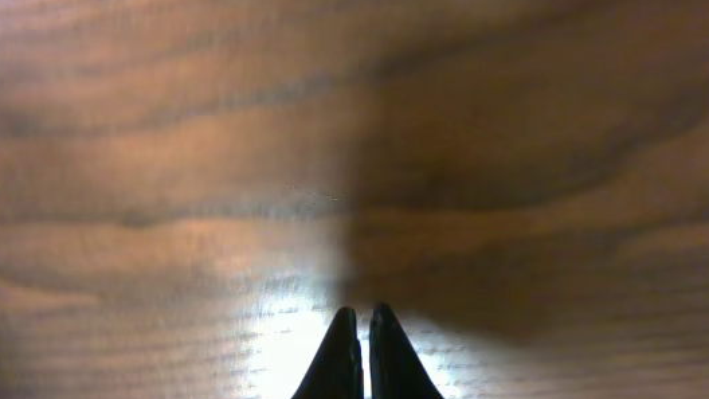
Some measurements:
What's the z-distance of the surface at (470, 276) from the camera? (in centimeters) Depth: 10.9 cm.
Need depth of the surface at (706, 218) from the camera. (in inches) Looks like 3.8 in.
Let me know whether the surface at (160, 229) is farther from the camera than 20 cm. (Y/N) N
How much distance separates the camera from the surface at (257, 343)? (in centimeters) It's about 12.1 cm away.
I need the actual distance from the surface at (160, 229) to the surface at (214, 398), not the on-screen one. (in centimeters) 5.1 cm
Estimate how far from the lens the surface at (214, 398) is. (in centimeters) Close to 12.6 cm.
